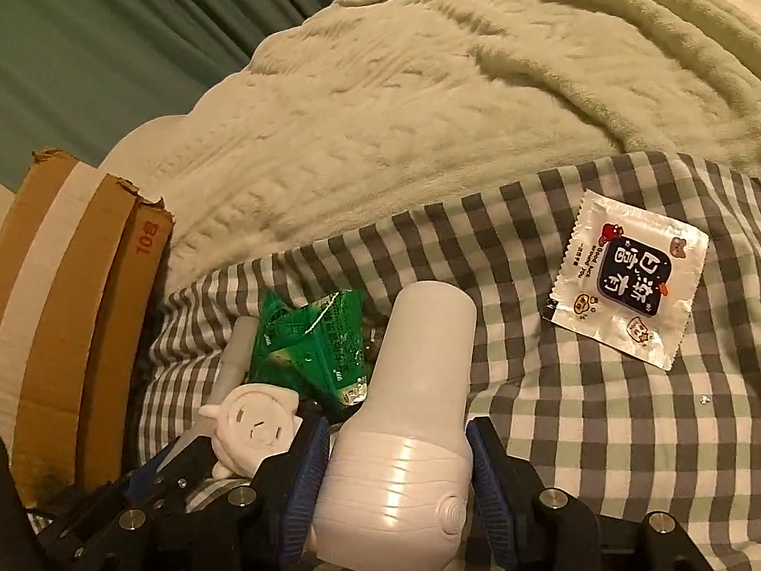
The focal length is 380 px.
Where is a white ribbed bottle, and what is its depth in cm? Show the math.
Location: (417, 406)
Edges: (353, 415), (468, 444)
Size in pixels = sqrt((468 - 353)^2 + (444 - 415)^2) = 119 px
Real size: about 3.2 cm
Depth = focal length * real size / size in pixels = 380 * 3.2 / 119 = 10.2 cm
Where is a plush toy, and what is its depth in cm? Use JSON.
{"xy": [250, 425], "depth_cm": 16.2}
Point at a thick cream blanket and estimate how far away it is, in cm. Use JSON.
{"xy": [460, 96], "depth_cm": 19.9}
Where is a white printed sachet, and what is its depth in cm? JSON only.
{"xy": [627, 276], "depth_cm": 13.9}
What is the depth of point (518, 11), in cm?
21.9
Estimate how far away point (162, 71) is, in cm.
110.6
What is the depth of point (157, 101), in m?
1.09
